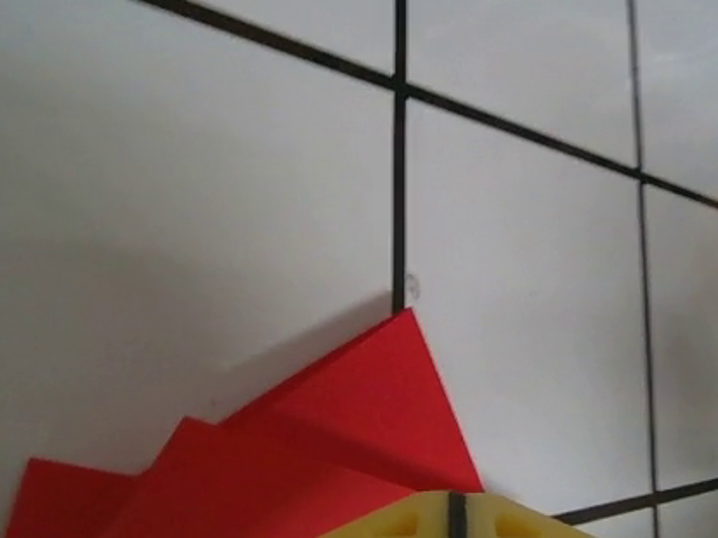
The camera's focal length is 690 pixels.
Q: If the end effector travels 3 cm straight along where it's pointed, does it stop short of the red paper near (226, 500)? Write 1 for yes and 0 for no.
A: 0
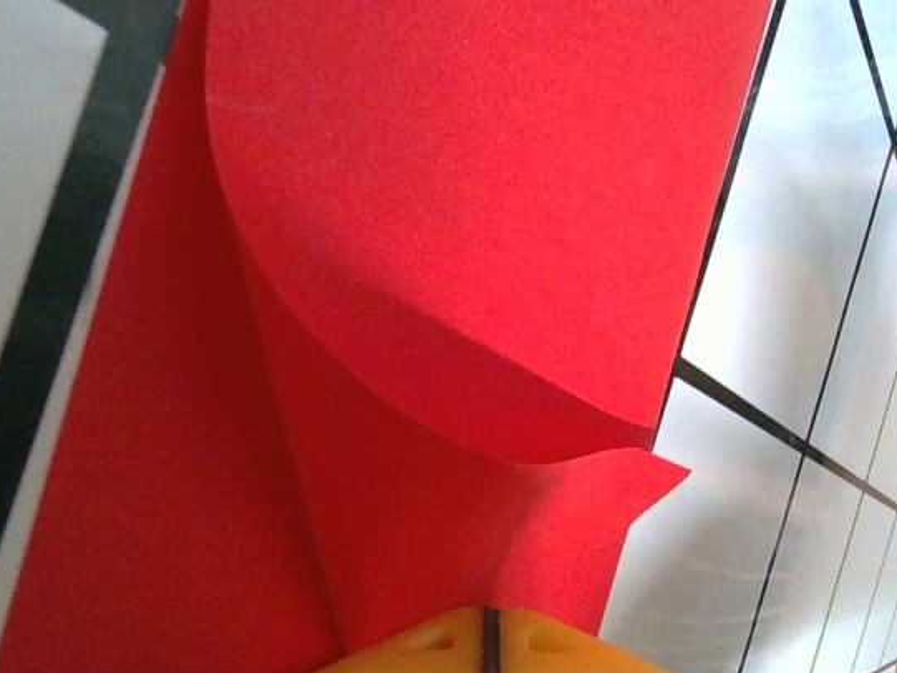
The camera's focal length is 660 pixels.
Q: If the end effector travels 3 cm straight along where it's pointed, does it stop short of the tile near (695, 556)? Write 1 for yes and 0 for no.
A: 1
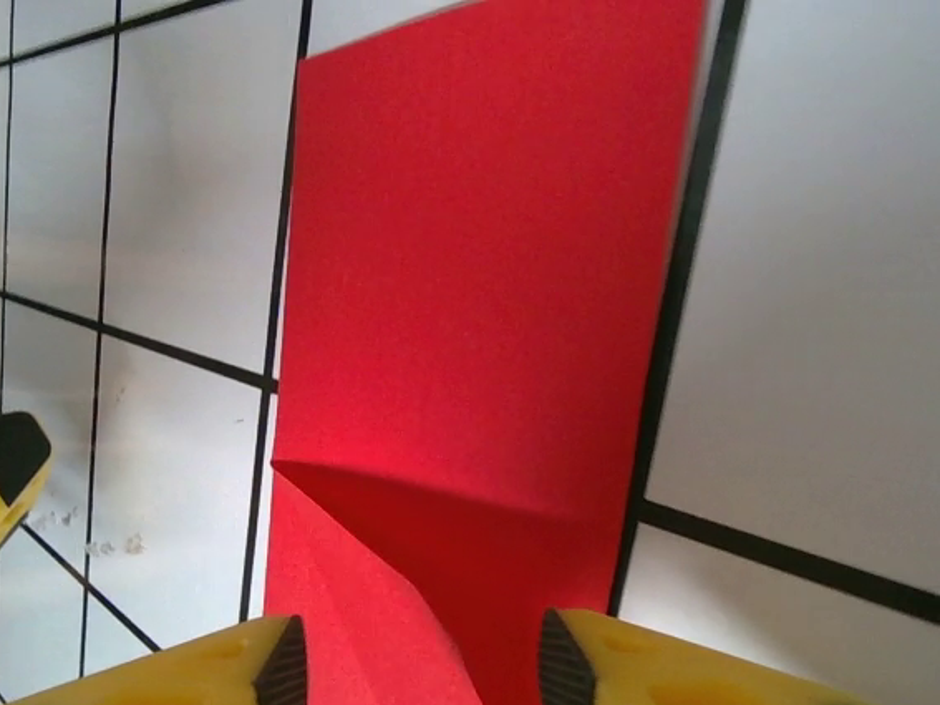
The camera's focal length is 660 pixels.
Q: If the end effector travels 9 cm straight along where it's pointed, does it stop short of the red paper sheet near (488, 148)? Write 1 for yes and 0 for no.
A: 0
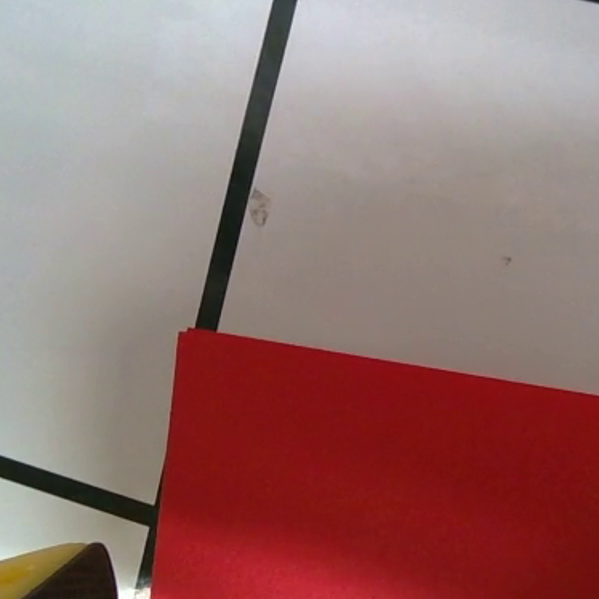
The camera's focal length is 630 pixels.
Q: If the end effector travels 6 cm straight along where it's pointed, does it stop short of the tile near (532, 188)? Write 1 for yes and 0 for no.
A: 0
